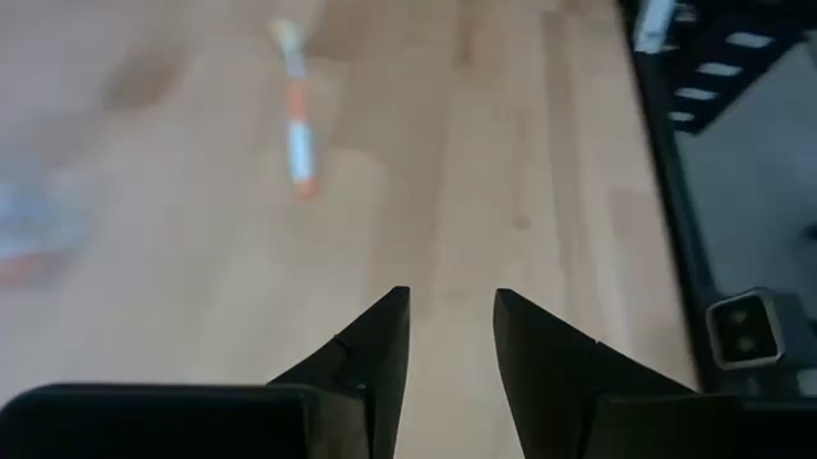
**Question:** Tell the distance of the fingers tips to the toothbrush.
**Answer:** roughly 14.8 inches

